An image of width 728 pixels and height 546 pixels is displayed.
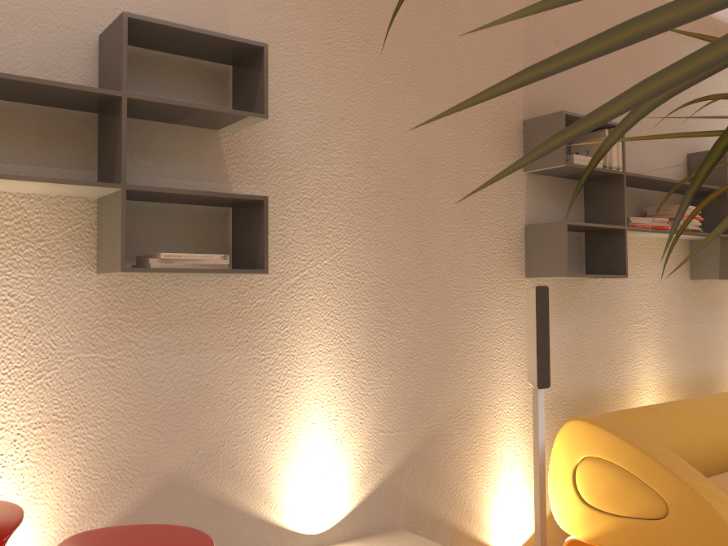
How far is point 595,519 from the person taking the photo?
127 inches

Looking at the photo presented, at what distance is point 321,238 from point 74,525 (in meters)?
1.32

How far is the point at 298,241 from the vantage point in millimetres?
2810

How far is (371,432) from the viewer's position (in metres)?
2.99

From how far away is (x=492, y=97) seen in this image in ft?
2.39

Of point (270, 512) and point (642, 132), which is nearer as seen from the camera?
point (270, 512)

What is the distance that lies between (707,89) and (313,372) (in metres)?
3.41

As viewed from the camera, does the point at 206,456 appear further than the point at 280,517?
No

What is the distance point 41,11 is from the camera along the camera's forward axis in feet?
7.50

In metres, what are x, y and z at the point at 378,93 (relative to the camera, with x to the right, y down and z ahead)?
(0.06, -0.76, 3.06)

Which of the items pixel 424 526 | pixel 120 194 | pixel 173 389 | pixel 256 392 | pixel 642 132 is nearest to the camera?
pixel 120 194

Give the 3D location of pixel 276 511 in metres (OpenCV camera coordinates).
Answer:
(-0.33, 0.89, 2.72)

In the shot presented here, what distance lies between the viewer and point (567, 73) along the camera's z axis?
3.80 metres

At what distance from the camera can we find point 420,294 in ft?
10.4

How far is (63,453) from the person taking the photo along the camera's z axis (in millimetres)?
2296

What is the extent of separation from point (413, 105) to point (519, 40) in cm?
82

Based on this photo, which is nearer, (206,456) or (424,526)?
(206,456)

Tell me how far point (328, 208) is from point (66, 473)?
4.37 feet

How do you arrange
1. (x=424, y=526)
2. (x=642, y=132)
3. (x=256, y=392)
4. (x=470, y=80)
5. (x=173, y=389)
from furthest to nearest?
(x=642, y=132) → (x=470, y=80) → (x=424, y=526) → (x=256, y=392) → (x=173, y=389)

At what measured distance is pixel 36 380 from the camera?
2.25 metres

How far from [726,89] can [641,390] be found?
86.3 inches

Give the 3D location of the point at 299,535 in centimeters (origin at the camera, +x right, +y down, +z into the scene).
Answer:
(-25, 100, 278)

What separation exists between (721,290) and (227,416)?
3.51 metres
